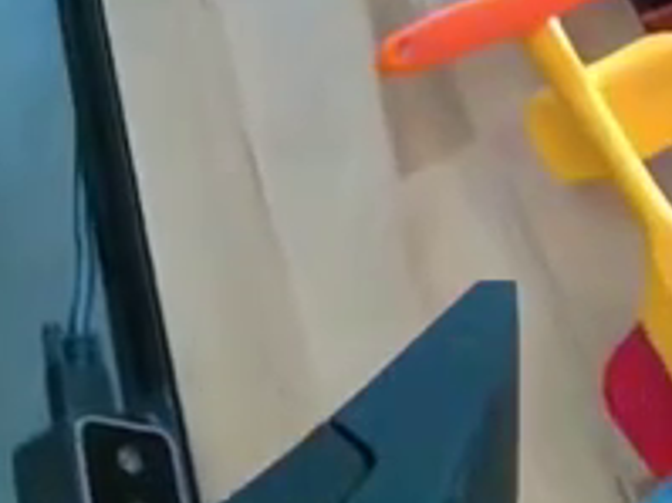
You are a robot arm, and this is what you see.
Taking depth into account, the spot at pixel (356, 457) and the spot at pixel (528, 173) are 30.0 cm apart.
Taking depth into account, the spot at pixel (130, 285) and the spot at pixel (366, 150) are 10.5 cm apart.
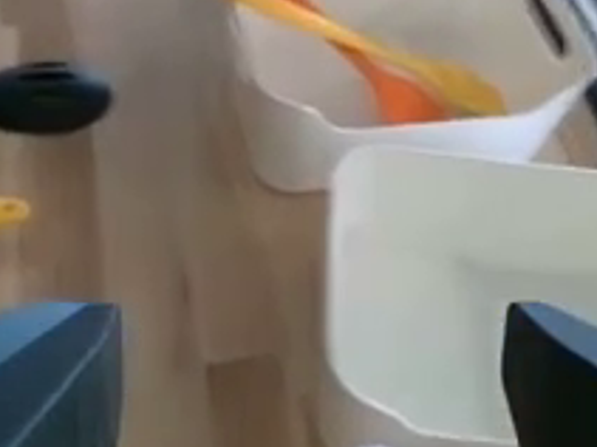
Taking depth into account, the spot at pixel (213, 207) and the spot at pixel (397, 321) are 11.9 cm apart.
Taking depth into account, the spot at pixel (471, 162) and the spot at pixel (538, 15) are 15.3 cm apart.
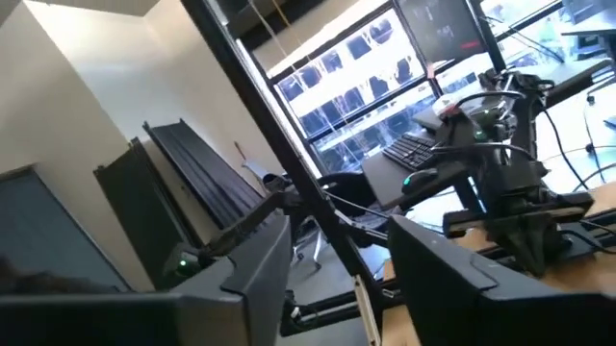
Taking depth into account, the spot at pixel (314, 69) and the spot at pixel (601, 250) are 352.3 cm apart.
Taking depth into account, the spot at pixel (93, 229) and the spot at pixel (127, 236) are 38.6 cm apart.
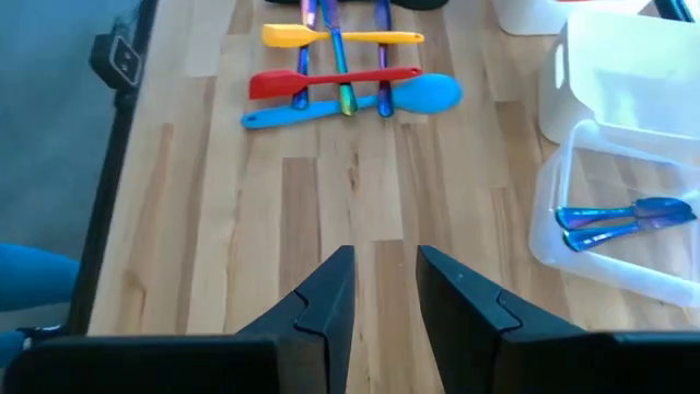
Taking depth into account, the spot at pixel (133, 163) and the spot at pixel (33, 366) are 43.7 cm apart.
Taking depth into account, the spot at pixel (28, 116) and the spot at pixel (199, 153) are 152.8 cm apart.
